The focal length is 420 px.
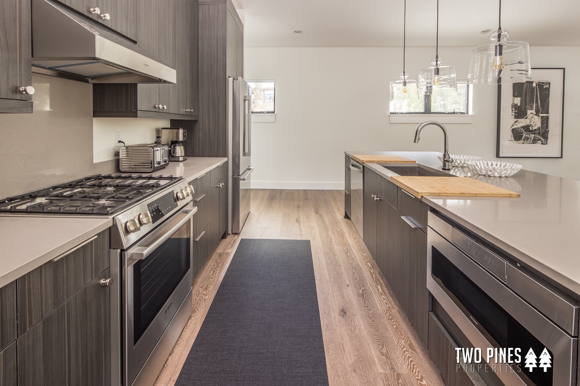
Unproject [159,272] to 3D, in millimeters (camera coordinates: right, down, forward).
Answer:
(-563, 343, 1805)

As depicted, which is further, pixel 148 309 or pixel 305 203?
pixel 305 203

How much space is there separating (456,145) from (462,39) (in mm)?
1836

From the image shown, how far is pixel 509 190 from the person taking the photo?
1.99m

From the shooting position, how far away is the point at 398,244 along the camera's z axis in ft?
8.10

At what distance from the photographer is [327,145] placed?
25.0 feet

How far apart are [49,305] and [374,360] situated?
1466mm

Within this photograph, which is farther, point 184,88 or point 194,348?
point 184,88

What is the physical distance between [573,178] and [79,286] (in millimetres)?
8328

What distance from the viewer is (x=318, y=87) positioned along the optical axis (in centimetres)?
747

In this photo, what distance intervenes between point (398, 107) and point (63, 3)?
6616 mm

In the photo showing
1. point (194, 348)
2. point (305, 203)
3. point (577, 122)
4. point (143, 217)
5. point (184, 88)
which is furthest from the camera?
point (577, 122)

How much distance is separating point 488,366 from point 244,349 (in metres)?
1.15

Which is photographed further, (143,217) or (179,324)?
(179,324)

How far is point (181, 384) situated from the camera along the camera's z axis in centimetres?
177

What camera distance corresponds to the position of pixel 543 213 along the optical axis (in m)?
1.51

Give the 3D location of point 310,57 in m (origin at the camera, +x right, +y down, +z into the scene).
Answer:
(0.36, -2.41, 7.40)

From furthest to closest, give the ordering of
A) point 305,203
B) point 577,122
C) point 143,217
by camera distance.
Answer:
point 577,122
point 305,203
point 143,217

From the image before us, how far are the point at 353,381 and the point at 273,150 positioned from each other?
609 centimetres

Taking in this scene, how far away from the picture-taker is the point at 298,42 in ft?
23.0

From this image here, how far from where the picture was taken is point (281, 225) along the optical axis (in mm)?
4816

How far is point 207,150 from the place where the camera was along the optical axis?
4.12m

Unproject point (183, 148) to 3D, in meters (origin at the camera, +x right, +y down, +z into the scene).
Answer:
(-0.95, -0.40, 3.72)
